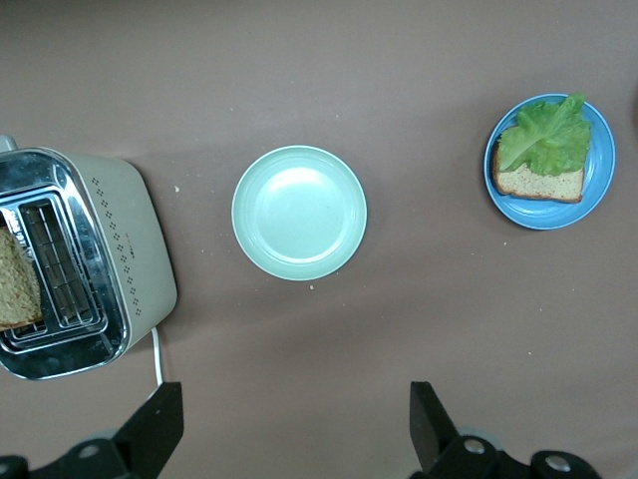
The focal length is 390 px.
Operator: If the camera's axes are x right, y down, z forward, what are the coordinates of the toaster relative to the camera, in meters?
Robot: [-0.258, -0.033, 0.405]
